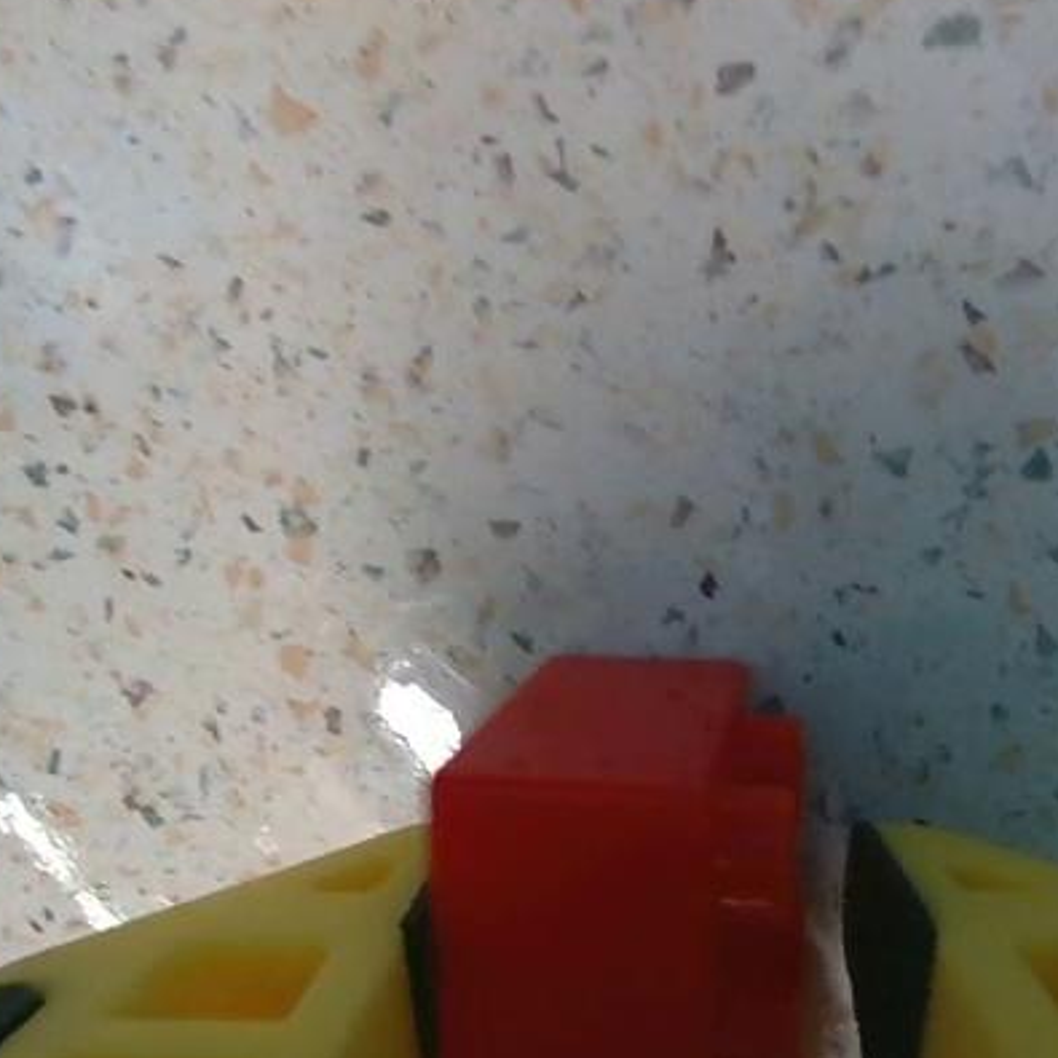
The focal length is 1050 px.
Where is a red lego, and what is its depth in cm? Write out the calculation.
Pixel: (593, 903)
Endpoints: (427, 886), (802, 886)
Size in pixels = 802 − 427 = 375 px
Actual size ≈ 2.7 cm
Depth = focal length × actual size ÷ size in pixels = 1050 × 2.7 ÷ 375 = 7.6 cm
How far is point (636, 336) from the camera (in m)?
0.096
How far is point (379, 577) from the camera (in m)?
0.104
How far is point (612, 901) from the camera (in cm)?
7.2
